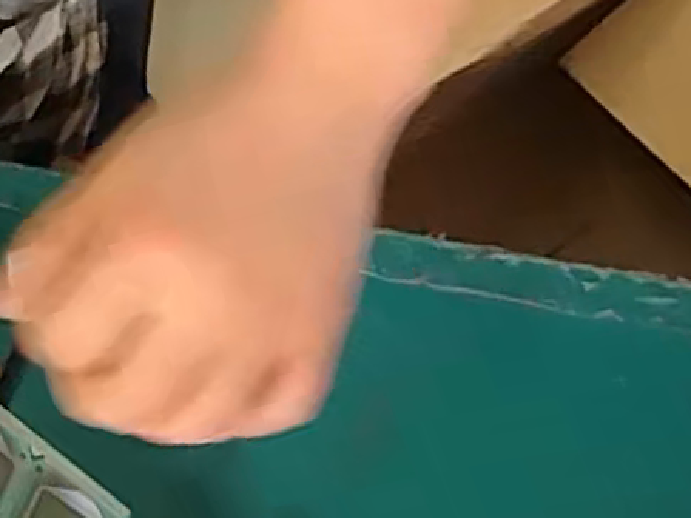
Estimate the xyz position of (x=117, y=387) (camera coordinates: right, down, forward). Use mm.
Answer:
(-64, 36, 254)

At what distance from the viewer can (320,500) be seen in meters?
0.407

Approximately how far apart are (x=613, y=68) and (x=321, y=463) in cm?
91.6

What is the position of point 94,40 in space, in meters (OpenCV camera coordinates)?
(-0.142, -0.124, 0.514)

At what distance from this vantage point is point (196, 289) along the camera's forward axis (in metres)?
0.248

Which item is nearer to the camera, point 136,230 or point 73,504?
point 136,230

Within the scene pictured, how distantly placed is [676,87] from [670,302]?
0.782 metres

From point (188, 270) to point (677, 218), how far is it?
3.032ft

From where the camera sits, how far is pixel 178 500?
0.383 metres

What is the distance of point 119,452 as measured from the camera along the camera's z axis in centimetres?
37.9

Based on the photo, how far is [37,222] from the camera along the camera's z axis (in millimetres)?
257

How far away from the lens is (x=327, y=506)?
1.339 ft

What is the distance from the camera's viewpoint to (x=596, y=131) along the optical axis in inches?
44.85

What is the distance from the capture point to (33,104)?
51.9 cm

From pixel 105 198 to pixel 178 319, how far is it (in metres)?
0.040

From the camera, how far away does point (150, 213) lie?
0.248 m

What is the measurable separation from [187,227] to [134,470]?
171 mm

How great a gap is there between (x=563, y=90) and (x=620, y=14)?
11.3 centimetres

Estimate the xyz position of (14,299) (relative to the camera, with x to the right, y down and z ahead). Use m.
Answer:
(-0.096, 0.012, 0.259)
